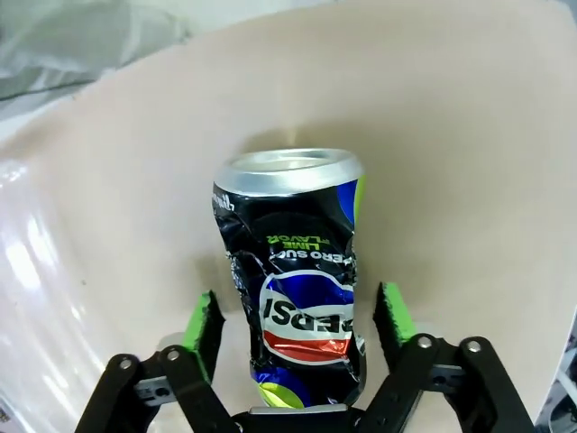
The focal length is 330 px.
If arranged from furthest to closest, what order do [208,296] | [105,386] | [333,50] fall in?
[208,296] → [333,50] → [105,386]

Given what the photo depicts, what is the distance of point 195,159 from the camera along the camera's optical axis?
0.137 m

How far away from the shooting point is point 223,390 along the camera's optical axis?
0.186 m

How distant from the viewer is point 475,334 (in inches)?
6.59

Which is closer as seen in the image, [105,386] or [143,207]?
[105,386]

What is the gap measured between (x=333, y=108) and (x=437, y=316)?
0.398 ft

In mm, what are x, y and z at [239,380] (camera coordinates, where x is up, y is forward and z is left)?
(-95, 182, 30)

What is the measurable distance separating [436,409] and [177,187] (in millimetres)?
222

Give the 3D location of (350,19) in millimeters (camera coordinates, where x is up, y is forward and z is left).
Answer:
(82, 114, -25)

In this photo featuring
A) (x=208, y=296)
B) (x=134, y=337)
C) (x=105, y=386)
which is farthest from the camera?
(x=134, y=337)

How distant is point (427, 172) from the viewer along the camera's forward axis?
136mm

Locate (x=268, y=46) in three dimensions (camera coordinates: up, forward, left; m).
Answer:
(0.071, 0.119, 0.008)

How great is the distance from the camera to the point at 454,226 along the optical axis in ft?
0.473

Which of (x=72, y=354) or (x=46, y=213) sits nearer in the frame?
(x=46, y=213)

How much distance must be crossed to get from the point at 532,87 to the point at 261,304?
6.24 inches

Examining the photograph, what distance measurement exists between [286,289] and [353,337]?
35 millimetres

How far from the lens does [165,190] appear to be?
0.466 ft

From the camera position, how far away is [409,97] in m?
0.125

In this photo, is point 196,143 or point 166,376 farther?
point 196,143

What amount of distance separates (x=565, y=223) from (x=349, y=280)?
0.469 feet

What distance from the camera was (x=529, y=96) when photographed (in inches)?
4.70

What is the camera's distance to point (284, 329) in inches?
4.57

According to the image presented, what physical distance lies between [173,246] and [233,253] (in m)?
0.051
